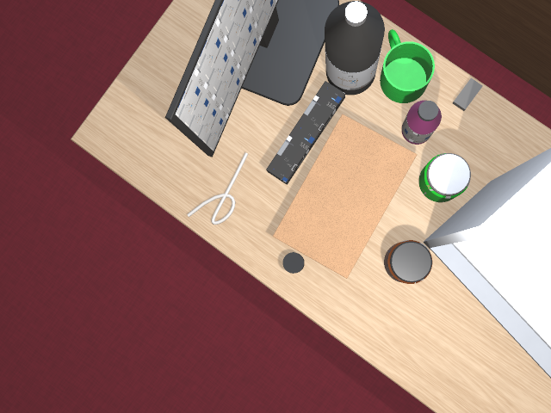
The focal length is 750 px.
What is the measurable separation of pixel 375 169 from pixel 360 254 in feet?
0.482

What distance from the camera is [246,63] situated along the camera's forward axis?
1.186 metres

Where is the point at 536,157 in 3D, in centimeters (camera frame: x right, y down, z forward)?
(33.7, -6.3, 98.1)

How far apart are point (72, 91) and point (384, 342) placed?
1225 mm

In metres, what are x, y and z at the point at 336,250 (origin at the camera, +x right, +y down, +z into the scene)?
(0.103, 0.075, 1.279)

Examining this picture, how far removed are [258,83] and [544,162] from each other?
617 millimetres

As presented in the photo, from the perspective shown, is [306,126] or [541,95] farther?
[541,95]

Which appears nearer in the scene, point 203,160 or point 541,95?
point 203,160

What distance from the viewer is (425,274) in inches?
46.65

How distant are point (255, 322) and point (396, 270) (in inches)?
34.42

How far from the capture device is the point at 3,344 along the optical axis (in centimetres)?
205.0

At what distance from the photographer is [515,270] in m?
1.036

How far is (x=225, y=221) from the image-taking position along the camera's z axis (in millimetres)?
1338

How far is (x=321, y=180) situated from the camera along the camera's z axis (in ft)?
4.235

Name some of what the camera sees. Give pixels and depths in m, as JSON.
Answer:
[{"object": "cap", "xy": [294, 262], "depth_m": 1.294}, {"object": "bottle", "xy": [421, 121], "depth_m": 1.185}, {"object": "box", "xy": [306, 132], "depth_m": 1.300}]

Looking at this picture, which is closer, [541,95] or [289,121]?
[289,121]

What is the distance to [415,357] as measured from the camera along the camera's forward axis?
1.295 metres

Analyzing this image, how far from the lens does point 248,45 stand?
1148 mm
